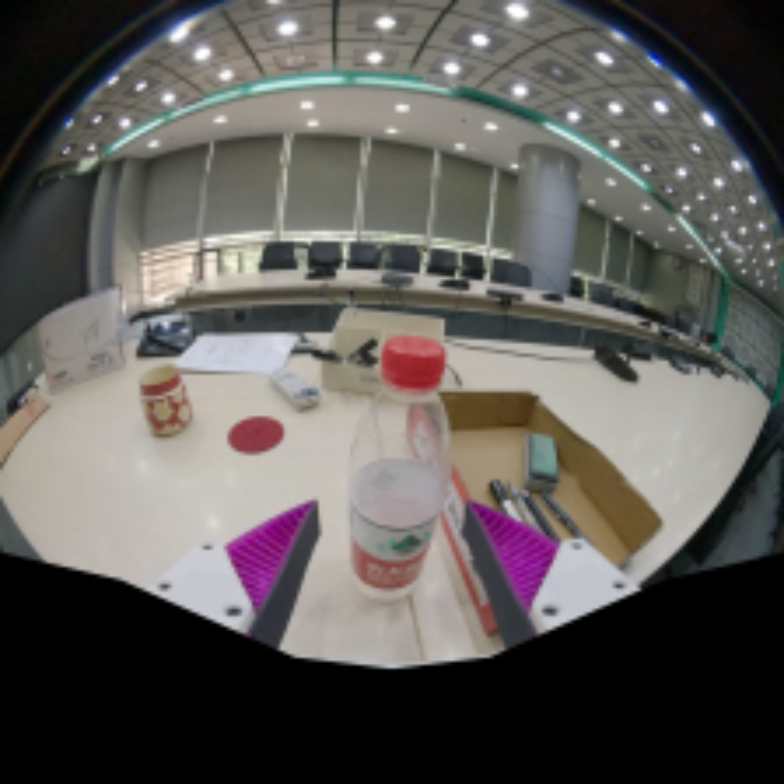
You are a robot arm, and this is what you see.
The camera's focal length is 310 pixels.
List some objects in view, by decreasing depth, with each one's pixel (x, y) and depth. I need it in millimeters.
black office chair: [474, 267], 5395 mm
black office chair: [442, 264], 5092 mm
black office chair: [397, 257], 4764 mm
black office chair: [362, 257], 4717 mm
black office chair: [320, 253], 4252 mm
black office chair: [278, 257], 4083 mm
black office chair: [603, 295], 3063 mm
white paper sheet: [250, 351], 683 mm
beige cardboard box: [355, 327], 665 mm
white remote control: [299, 393], 503 mm
cardboard box tray: [488, 428], 492 mm
red round coaster: [253, 435], 424 mm
red paper cup: [166, 404], 365 mm
plastic bottle: [400, 467], 157 mm

